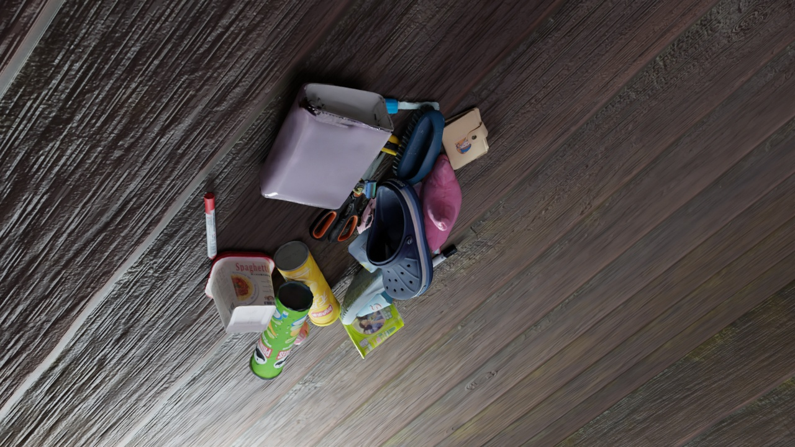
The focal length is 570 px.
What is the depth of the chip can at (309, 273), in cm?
114.2
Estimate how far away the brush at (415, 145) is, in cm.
97.1
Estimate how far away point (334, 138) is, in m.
0.830
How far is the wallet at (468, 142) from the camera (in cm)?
105.2
